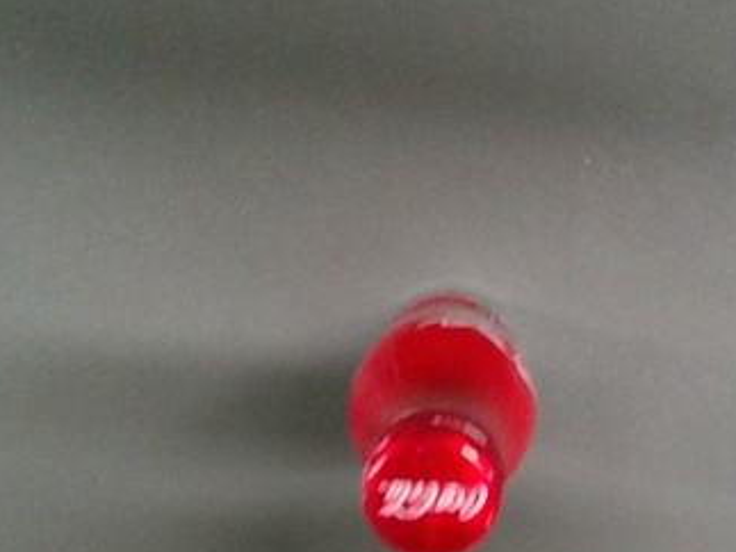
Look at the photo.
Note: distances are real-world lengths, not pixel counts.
**Question:** What distance is there between the point at (563, 254) and the point at (297, 500)?
**Answer:** 143 mm

**Question:** Distance of the point at (563, 254) from the lens?
**Answer:** 337 mm

**Question:** What is the depth value of the point at (604, 356)?
**Answer:** 337 mm

**Question:** Can you measure the point at (604, 356) to the point at (648, 386)?
**Answer:** 21 mm

**Question:** I need the actual distance from the point at (522, 541) to the point at (1, 544), not the on-screen one.
**Answer:** 205 mm

**Question:** I'd like the distance from the camera to the point at (591, 151).
**Answer:** 335 mm

**Question:** How much distance separates the camera from the point at (522, 541)?
**Answer:** 343 mm

